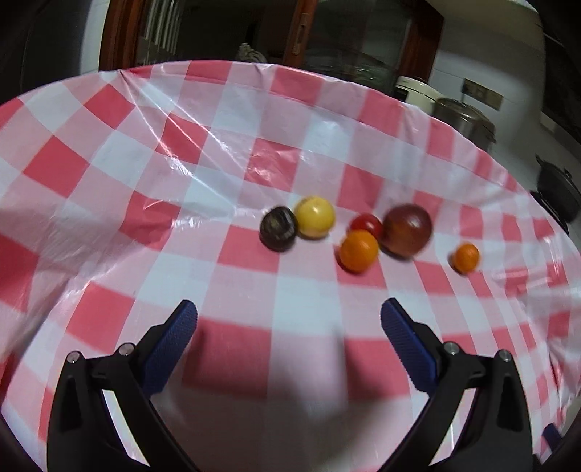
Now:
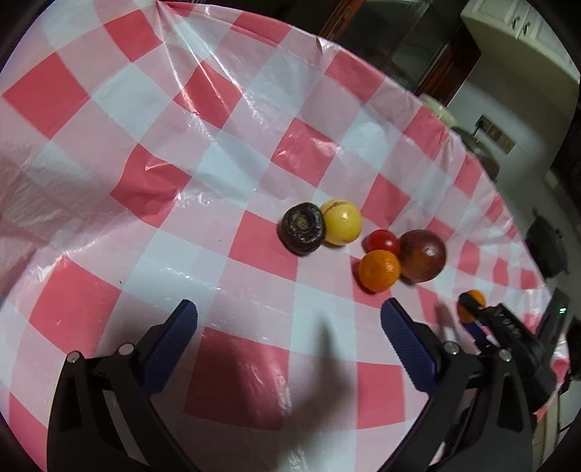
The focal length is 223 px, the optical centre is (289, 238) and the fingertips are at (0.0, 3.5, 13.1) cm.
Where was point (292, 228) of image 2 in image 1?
[268, 230]
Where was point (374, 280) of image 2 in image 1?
[354, 260]
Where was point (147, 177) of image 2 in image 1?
[146, 214]
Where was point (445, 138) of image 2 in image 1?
[402, 112]
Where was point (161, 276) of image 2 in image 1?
[165, 285]
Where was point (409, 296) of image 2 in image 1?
[404, 271]
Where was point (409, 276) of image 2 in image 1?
[398, 252]
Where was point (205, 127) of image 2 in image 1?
[184, 166]
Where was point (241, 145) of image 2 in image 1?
[217, 173]
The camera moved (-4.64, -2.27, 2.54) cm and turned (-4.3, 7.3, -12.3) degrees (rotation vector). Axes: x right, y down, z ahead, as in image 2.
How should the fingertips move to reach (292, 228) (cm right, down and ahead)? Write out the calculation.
In image 1: (268, 230)
Lens distortion: small
Without the rotation = (268, 230) rotated by (4.3, -7.3, 12.3) degrees = (243, 205)
Shift in x = 243 − 292 = -49 px
Pixels from centre = 243 − 289 = -46 px
Depth = (focal length × move right − pixels from centre × move ahead) / shift = (223 × (-4.64) − (-46) × 2.54) / (-49) = (-1034.72 − (-116.84)) / (-49) = -917.88 / (-49) = 18.7 cm
Right of the camera = (x − centre x) × depth / focal length = (292 − 289) × 18.7 / 223 = 0.3 cm
Down from the camera = (y − centre y) × depth / focal length = (228 − 238) × 18.7 / 223 = -0.8 cm
From the fingertips = (right, down, depth) − fingertips = (0.3, -0.8, 18.7) − (0.0, 3.5, 13.1) = (0.3, -4.3, 5.6) cm
Between the fingers? no
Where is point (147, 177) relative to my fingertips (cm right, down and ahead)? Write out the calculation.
In image 1: (146, 214)
Lens distortion: too large to triangulate
Depth ≈ 13.9 cm
Right of the camera ≈ -10.6 cm
Down from the camera ≈ -4.6 cm
From the fingertips = (right, down, depth) − fingertips = (-10.6, -4.6, 13.9) − (0.0, 3.5, 13.1) = (-10.6, -8.1, 0.8) cm
Between the fingers? no
